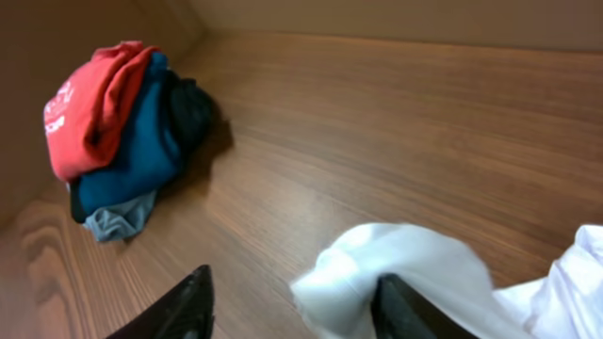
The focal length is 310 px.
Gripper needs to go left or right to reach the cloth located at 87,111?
I'd say left.
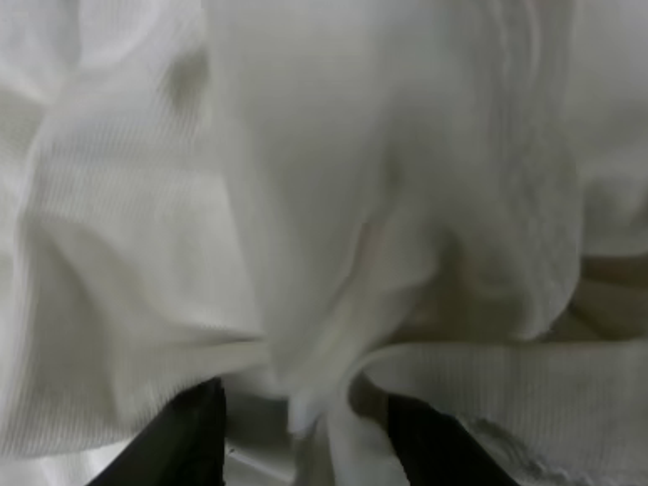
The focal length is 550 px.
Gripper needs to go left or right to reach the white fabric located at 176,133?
I'd say left.
